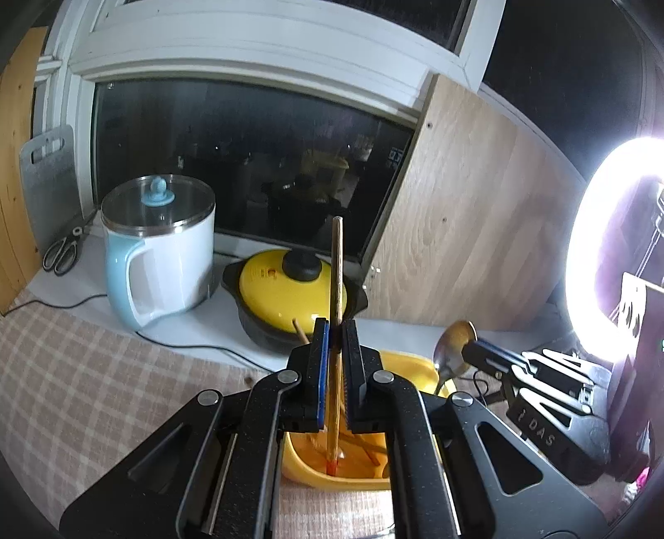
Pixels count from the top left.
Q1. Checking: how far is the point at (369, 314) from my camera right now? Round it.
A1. The camera sees the point at (369, 314) at a depth of 44 cm.

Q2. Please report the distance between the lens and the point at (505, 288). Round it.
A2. The point at (505, 288) sits 45 cm from the camera.

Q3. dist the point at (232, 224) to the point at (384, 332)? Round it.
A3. Measured in 3D, the distance from the point at (232, 224) to the point at (384, 332) is 34 cm.

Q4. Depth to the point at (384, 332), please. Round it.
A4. The distance from the camera to the point at (384, 332) is 42 cm.

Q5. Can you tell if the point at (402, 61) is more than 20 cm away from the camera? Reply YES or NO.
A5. YES

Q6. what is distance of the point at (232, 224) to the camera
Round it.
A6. Relative to the camera, the point at (232, 224) sits at a depth of 46 cm.

